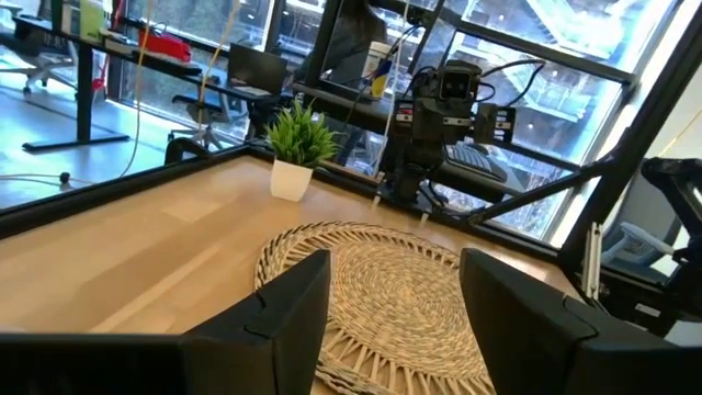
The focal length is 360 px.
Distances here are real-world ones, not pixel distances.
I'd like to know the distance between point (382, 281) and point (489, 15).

They're about 3.57 m apart.

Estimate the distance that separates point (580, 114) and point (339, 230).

The distance is about 3.72 m.

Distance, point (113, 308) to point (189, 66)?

About 2.19 m apart.

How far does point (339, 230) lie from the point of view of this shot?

It's roughly 0.56 m from the lens.

